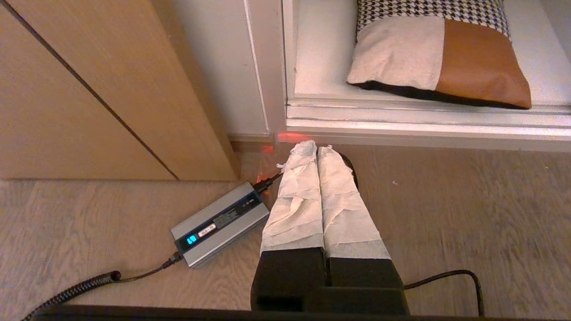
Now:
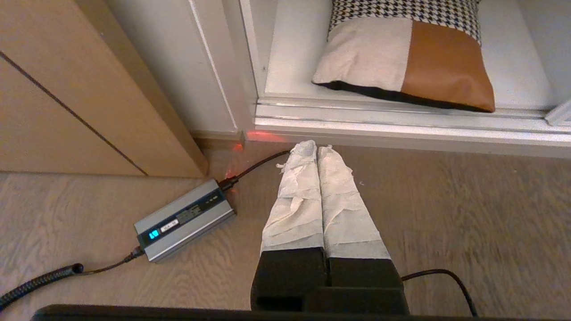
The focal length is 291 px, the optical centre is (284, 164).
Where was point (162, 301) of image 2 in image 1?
[202, 307]
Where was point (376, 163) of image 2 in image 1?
[408, 162]
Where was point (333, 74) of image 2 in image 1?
[367, 74]
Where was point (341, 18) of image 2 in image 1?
[370, 18]
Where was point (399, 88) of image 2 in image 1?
[433, 87]
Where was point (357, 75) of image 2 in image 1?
[391, 75]
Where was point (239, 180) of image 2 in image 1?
[273, 182]
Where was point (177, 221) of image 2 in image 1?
[215, 225]
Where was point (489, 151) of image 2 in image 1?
[519, 147]
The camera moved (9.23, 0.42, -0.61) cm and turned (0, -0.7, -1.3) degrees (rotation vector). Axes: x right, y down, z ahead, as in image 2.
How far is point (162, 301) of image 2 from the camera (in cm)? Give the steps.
In image 1: (202, 307)
Lens distortion: small
Without the rotation = (202, 307) rotated by (0, 0.7, 1.3) degrees = (203, 305)
Shift in x = 203 - 162 = 41 px
Pixels from centre = 203 - 284 = -81 px
Depth = (focal length * move right - pixels from centre * move ahead) / shift = (291 * 9.23 - (-81) * (-0.61)) / 41 = (2685.93 - 49.41) / 41 = 2636.52 / 41 = 64.3 cm
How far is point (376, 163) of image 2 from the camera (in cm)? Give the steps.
In image 1: (408, 162)
Lens distortion: small
Without the rotation = (408, 162) rotated by (0, 0.7, 1.3) degrees = (412, 165)
Shift in x = 412 - 376 = 36 px
Pixels from centre = 412 - 284 = 128 px
Depth = (focal length * move right - pixels from centre * move ahead) / shift = (291 * 9.23 - 128 * (-0.61)) / 36 = (2685.93 - (-78.08)) / 36 = 2764.01 / 36 = 76.8 cm
